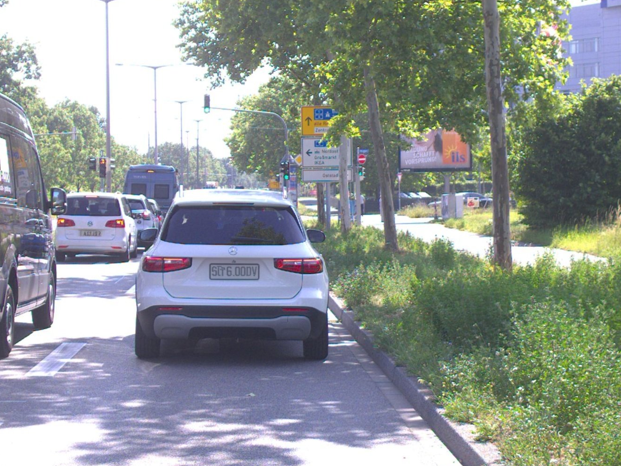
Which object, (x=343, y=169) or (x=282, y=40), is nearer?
(x=282, y=40)

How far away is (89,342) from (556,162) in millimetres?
37426

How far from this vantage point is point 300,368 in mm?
14729

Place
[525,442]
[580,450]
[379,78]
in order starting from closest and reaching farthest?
[580,450], [525,442], [379,78]

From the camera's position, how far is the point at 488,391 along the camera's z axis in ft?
34.7

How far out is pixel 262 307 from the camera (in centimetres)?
1432

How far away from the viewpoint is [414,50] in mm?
33011

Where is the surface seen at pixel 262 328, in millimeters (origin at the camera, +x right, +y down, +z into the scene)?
(-428, 844, 14310)

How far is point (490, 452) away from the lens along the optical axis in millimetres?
9087

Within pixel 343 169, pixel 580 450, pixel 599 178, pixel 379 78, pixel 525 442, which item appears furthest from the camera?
pixel 343 169

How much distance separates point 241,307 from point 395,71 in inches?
807

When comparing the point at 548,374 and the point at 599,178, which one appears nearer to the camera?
the point at 548,374

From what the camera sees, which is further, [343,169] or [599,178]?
[343,169]

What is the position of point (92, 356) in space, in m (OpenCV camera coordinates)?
(-2.07, 1.16, 15.16)

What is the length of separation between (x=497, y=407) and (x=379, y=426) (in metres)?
1.05

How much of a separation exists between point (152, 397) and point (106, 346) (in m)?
4.31

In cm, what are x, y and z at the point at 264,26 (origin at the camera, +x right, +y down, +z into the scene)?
(-147, -647, 5058)

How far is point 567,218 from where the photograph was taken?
52557 mm

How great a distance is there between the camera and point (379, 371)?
48.0ft

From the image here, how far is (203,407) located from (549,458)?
4.01m

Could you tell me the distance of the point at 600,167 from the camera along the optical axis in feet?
170

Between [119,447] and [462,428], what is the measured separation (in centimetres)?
214

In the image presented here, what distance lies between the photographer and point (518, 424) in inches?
369
